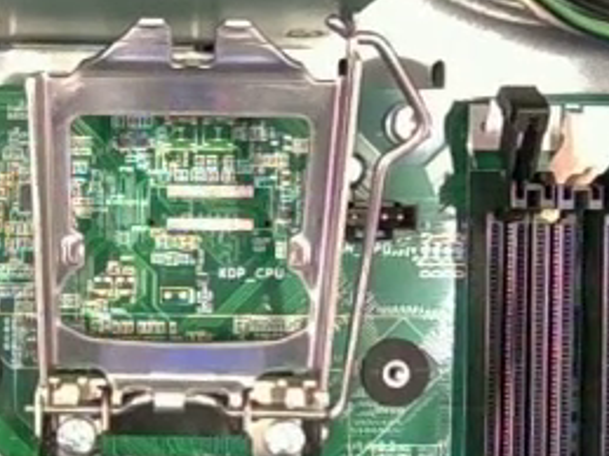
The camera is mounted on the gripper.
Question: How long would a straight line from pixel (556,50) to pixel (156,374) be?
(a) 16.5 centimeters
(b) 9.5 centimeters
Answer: b

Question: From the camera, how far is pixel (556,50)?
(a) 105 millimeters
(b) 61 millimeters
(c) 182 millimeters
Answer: c

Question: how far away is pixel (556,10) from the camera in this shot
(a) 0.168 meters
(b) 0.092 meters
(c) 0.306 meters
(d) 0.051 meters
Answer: a

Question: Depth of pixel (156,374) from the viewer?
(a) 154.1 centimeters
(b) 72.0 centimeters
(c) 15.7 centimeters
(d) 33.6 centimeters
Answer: c

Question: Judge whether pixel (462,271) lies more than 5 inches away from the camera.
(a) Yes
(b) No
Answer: a

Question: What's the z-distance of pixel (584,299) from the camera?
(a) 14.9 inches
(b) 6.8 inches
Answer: b

